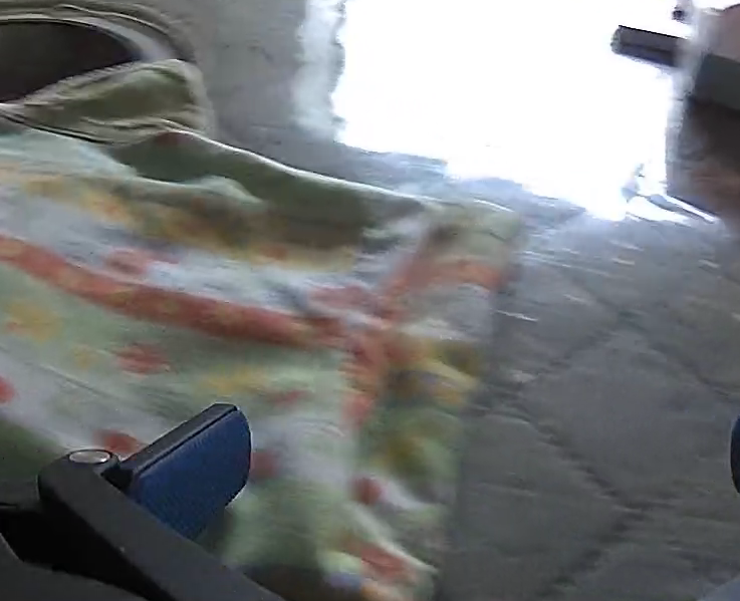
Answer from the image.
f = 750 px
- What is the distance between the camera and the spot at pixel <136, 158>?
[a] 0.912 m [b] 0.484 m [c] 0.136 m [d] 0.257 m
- d
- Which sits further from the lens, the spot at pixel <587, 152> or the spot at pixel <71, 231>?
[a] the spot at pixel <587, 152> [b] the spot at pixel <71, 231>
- a
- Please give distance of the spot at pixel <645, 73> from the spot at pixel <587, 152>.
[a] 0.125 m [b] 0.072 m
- a
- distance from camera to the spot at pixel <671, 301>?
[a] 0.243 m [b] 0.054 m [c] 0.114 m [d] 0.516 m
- a
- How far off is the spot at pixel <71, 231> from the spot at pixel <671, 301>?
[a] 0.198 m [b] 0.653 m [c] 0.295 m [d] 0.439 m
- a
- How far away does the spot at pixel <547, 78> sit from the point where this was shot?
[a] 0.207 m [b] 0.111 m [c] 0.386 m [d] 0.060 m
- c
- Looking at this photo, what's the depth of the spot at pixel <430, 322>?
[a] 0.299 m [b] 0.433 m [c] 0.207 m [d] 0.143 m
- c
